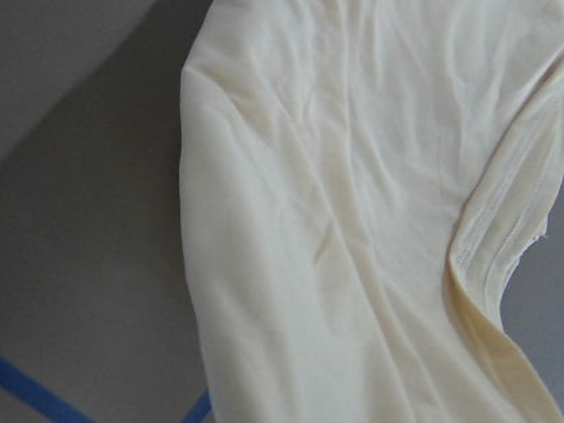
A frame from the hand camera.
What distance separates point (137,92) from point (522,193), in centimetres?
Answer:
27.5
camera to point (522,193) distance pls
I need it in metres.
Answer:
0.434
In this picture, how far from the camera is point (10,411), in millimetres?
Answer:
268
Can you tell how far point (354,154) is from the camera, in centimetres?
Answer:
33.0
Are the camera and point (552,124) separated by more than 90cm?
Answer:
no
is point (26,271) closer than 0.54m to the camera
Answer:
yes
